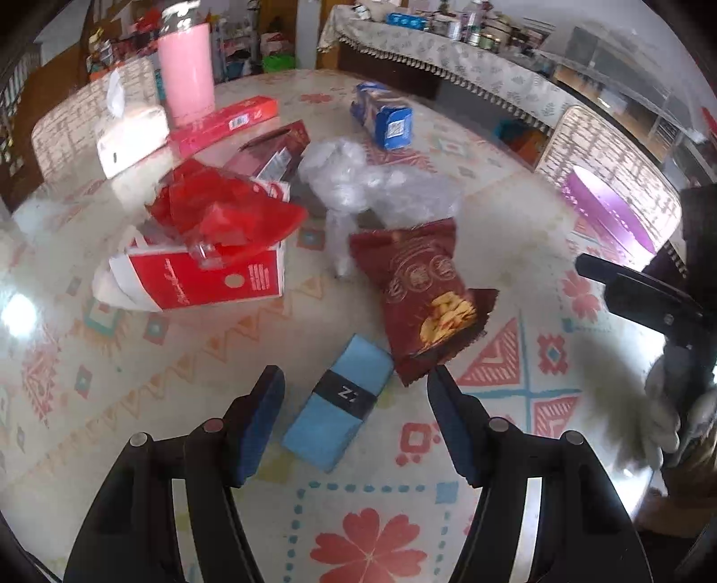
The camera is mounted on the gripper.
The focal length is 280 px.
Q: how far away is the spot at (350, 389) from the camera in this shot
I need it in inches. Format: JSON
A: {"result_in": 4.5}
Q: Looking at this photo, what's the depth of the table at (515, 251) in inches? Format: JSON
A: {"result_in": 7.8}
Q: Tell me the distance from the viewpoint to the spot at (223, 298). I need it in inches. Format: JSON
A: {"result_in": 5.4}
